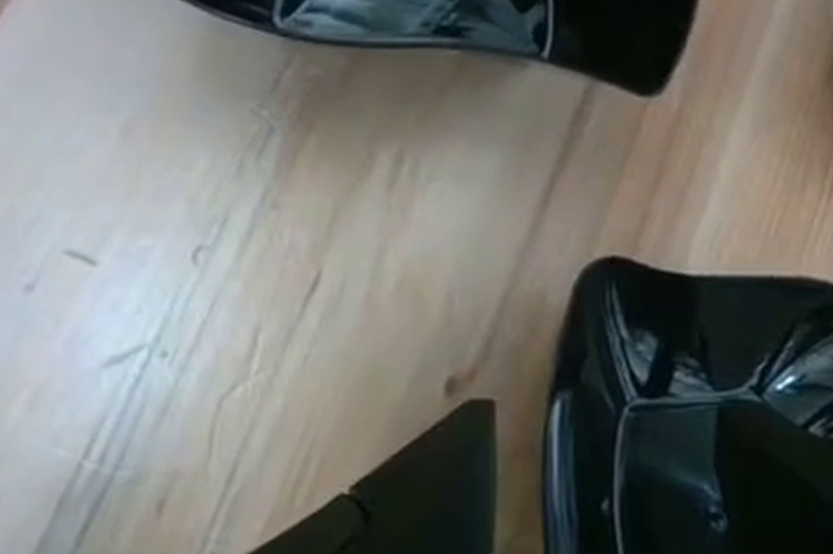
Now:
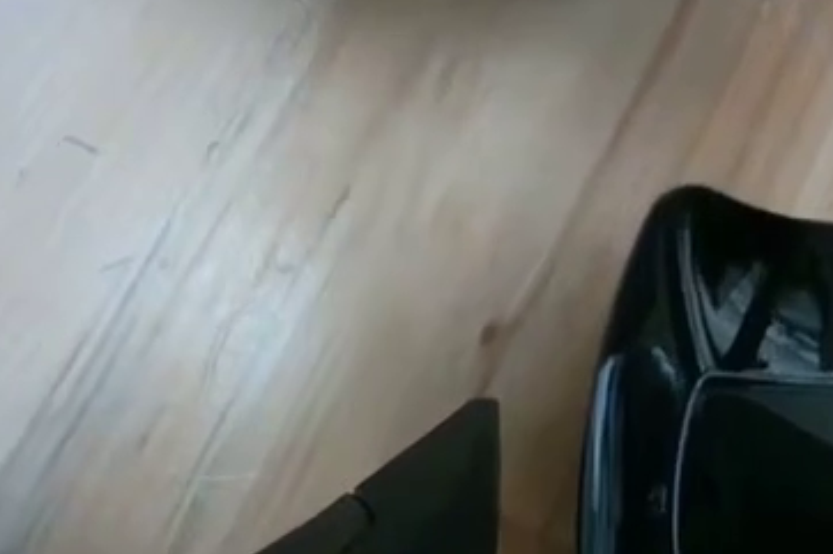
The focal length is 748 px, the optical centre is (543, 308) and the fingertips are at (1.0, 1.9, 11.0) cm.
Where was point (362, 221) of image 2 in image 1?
[333, 301]
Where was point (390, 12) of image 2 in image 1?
[339, 122]
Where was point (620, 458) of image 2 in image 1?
[572, 474]
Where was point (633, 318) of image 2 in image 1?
[574, 362]
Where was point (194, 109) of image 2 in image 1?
[177, 218]
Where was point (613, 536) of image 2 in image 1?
[574, 535]
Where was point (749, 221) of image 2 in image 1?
[654, 280]
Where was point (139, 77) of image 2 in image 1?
[123, 190]
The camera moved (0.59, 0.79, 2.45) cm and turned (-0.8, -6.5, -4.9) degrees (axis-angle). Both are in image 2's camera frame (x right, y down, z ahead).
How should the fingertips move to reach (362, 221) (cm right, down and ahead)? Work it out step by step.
Same point in image 1: (333, 301)
Lens distortion: small
Without the rotation = (333, 301) rotated by (0.8, 6.5, 4.9) degrees = (424, 277)
Parallax in x = 424 − 362 = 62 px
Pixels from centre = 424 − 543 = -119 px
Depth = (focal length × move right − pixels from centre × move ahead) ÷ parallax = (748 × 0.59 − (-119) × 2.45) ÷ 62 = (441.32 − (-291.55)) ÷ 62 = 732.87 ÷ 62 = 11.8 cm
Right of the camera = (x − centre x) × depth ÷ focal length = (362 − 543) × 11.8 ÷ 748 = -2.9 cm
Down from the camera = (y − centre y) × depth ÷ focal length = (221 − 308) × 11.8 ÷ 748 = -1.4 cm
Offset = (right, down, depth) − fingertips = (-2.9, -1.4, 11.8) − (1.0, 1.9, 11.0) = (-3.9, -3.3, 0.8) cm
Would the fingertips close on that exact spot? no
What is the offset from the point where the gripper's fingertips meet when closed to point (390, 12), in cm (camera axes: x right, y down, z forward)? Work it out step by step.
Same point in image 1: (339, 122)
Lens distortion: small
Without the rotation = (339, 122) rotated by (0.8, 6.5, 4.9) degrees = (444, 102)
Parallax in y = 102 − 12 = 90 px
Pixels from centre = 102 − 308 = -206 px
Depth = (focal length × move down − pixels from centre × move ahead) ÷ parallax = (748 × 0.79 − (-206) × 2.45) ÷ 90 = (590.92 − (-504.7)) ÷ 90 = 1095.62 ÷ 90 = 12.2 cm
Right of the camera = (x − centre x) × depth ÷ focal length = (390 − 543) × 12.2 ÷ 748 = -2.5 cm
Down from the camera = (y − centre y) × depth ÷ focal length = (12 − 308) × 12.2 ÷ 748 = -4.8 cm
Offset = (right, down, depth) − fingertips = (-2.5, -4.8, 12.2) − (1.0, 1.9, 11.0) = (-3.5, -6.7, 1.2) cm
Would the fingertips close on that exact spot? no
